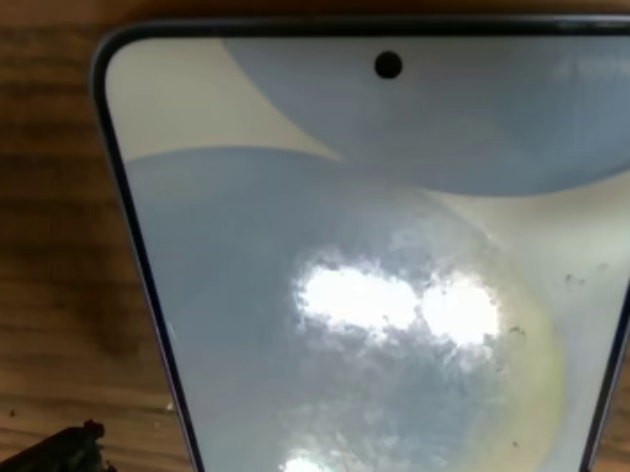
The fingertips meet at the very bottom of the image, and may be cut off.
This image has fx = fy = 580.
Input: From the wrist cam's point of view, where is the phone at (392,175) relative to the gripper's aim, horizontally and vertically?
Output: Right 0.2 centimeters / up 4.8 centimeters.
